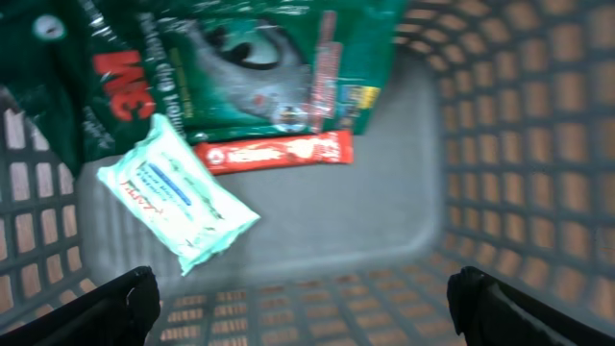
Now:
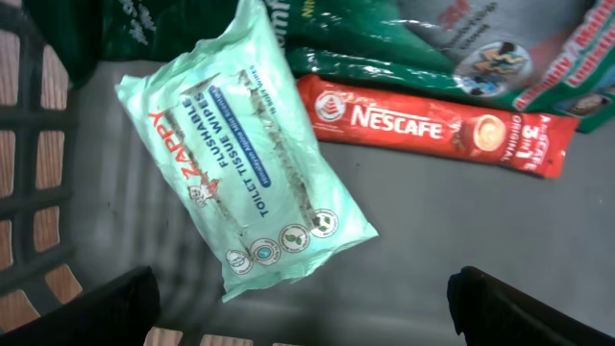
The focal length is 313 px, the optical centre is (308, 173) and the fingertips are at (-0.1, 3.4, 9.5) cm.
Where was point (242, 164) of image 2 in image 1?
[174, 197]
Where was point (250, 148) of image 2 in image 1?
[176, 188]
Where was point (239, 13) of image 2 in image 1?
[153, 125]
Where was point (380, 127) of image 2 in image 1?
[245, 160]
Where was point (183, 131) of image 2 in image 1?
[138, 188]
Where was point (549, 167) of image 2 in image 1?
[345, 158]
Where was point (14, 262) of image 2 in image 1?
[63, 277]
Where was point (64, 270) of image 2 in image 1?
[87, 281]
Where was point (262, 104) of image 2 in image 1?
[176, 165]
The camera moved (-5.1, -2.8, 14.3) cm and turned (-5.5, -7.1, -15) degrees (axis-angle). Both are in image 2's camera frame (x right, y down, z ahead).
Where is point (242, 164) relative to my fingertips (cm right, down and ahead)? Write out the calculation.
Same point in image 1: (174, 197)
Lens distortion: small
Without the rotation = (174, 197) rotated by (5.5, 7.1, 15) degrees = (219, 138)
Parallax in y = 138 - 164 = -26 px
Pixels from centre = 138 - 173 = -35 px
Depth = (focal length * move down - pixels from centre * move ahead) / parallax = (313 * (-2.8) - (-35) * 14.3) / (-26) = (-876.4 - (-500.5)) / (-26) = -375.9 / (-26) = 14.5 cm
Right of the camera = (x - centre x) * depth / focal length = (242 - 308) * 14.5 / 313 = -3.1 cm
Down from the camera = (y - centre y) * depth / focal length = (164 - 173) * 14.5 / 313 = -0.4 cm
From the fingertips = (right, down, depth) - fingertips = (-3.1, -0.4, 14.5) - (-0.1, 3.4, 9.5) = (-3.0, -3.8, 5.0) cm
Would closing now pinch that exact spot? no
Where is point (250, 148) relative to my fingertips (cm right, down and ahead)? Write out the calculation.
Same point in image 1: (176, 188)
Lens distortion: small
Without the rotation = (176, 188) rotated by (5.5, 7.1, 15) degrees = (223, 130)
Parallax in x = 223 - 250 = -27 px
Pixels from centre = 223 - 308 = -85 px
Depth = (focal length * move right - pixels from centre * move ahead) / parallax = (313 * (-5.1) - (-85) * 14.3) / (-27) = (-1596.3 - (-1215.5)) / (-27) = -380.8 / (-27) = 14.1 cm
Right of the camera = (x - centre x) * depth / focal length = (250 - 308) * 14.1 / 313 = -2.6 cm
Down from the camera = (y - centre y) * depth / focal length = (148 - 173) * 14.1 / 313 = -1.1 cm
From the fingertips = (right, down, depth) - fingertips = (-2.6, -1.1, 14.1) - (-0.1, 3.4, 9.5) = (-2.5, -4.5, 4.6) cm
Would closing now pinch that exact spot? no
